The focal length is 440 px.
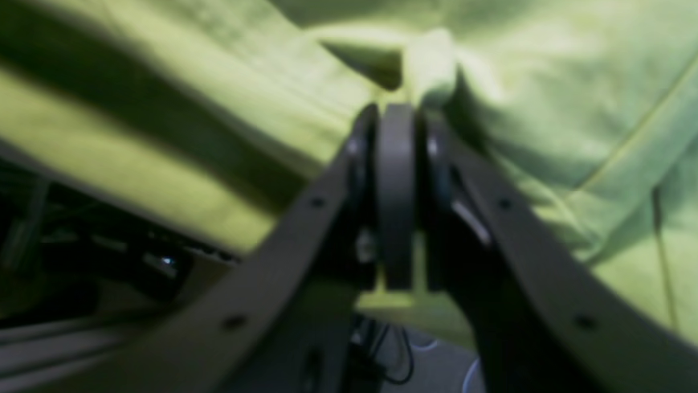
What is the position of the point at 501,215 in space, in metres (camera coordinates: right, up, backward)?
(0.027, -0.003, -0.076)

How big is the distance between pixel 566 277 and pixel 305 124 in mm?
85

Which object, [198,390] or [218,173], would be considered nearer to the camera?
[198,390]

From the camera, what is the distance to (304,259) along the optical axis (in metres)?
0.071

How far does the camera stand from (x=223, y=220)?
0.539ft

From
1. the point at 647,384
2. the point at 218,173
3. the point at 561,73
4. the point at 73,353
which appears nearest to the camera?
the point at 647,384

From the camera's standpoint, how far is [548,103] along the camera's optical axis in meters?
0.115

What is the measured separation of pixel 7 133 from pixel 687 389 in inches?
7.96

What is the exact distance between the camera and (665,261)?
124 mm

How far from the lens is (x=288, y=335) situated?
63 mm

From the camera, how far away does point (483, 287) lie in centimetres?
7.7

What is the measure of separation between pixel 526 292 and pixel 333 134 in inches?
3.07

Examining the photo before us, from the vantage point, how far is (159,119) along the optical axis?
173mm

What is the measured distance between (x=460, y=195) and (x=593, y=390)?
1.83 inches

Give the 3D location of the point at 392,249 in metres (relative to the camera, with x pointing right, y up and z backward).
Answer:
(0.010, -0.011, -0.095)

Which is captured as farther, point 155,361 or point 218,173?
point 218,173

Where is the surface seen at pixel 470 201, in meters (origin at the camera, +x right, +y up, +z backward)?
(0.024, -0.001, -0.083)

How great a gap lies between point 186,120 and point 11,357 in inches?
8.13

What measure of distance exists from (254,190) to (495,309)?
11.3 centimetres

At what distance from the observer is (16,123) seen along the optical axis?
0.171 m

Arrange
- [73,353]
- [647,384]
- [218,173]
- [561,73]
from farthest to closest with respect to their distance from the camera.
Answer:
[73,353] → [218,173] → [561,73] → [647,384]

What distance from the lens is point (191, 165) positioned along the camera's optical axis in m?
0.170

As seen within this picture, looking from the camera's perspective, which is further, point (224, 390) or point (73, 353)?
point (73, 353)
